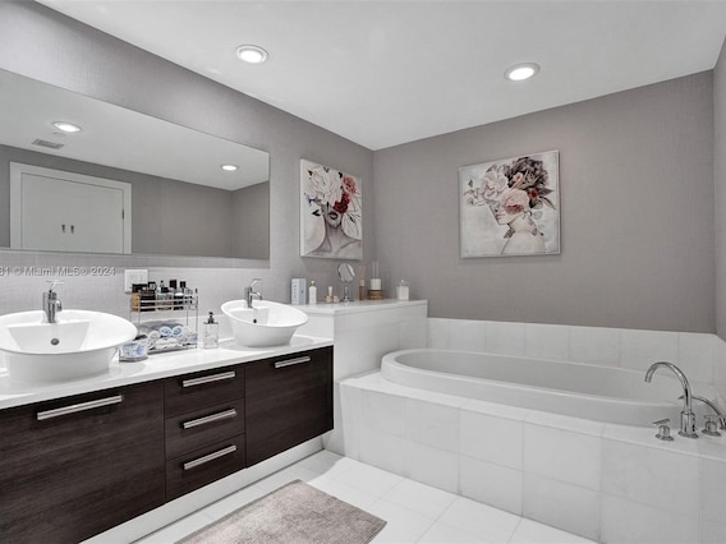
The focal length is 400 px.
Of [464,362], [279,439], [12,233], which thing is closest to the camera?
[12,233]

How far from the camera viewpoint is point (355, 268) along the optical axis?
12.2 ft

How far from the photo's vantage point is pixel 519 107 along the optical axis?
295 centimetres

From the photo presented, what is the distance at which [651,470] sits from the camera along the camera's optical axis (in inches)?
65.1

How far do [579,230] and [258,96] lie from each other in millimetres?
2426

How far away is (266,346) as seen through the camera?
225cm

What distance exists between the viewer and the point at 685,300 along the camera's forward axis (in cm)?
252

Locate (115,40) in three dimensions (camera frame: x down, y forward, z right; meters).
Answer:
(-1.19, 2.05, -1.27)

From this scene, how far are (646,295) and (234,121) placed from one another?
9.62 ft

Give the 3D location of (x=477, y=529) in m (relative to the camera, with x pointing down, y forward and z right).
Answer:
(1.18, 1.85, 0.53)

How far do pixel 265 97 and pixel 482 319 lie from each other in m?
2.35

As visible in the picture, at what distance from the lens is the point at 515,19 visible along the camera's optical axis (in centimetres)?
195

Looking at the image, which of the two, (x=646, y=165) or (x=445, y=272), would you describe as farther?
(x=445, y=272)

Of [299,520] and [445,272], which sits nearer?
[299,520]

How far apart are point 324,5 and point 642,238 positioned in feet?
7.83

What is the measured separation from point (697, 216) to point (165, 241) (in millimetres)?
3182

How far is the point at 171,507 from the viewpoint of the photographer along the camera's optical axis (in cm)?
192

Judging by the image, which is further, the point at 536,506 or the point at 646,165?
the point at 646,165

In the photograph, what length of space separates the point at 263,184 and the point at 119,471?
1.88 meters

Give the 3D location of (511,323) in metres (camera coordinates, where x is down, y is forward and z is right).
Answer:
(0.40, 3.13, 1.16)

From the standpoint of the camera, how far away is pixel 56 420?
1422 millimetres

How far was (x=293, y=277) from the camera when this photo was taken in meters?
3.05

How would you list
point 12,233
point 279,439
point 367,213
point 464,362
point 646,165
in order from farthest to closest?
point 367,213, point 464,362, point 646,165, point 279,439, point 12,233
